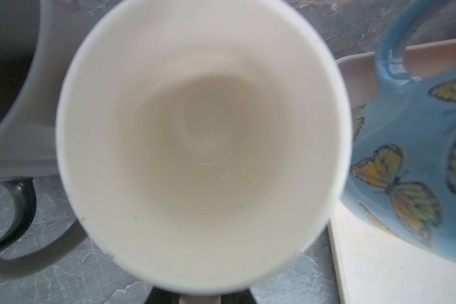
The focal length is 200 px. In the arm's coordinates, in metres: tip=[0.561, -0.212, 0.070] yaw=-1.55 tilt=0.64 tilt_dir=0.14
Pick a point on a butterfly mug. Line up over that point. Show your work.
Butterfly mug: pixel (418, 184)
Where the gripper would land: (206, 214)
Error right in the image ≈ 0.087 m
Error up in the image ≈ 0.027 m
Image right, in the arm's axes = (cos(yaw), sin(yaw)) = (cos(-1.55), sin(-1.55)) = (0.021, -1.000)
Image up, in the arm's axes = (-sin(yaw), cos(yaw)) = (1.000, 0.021)
Move = error right × image right + error up × image up = 0.087 × (0.021, -1.000) + 0.027 × (1.000, 0.021) = (0.029, -0.086) m
Goal = tip + move = (0.561, -0.212) + (0.029, -0.086) = (0.590, -0.298) m
Distance to move = √(0.029² + (-0.086)²) = 0.091 m
Lined up to begin with (within 0.02 m)? 0.091 ≥ 0.02, so no
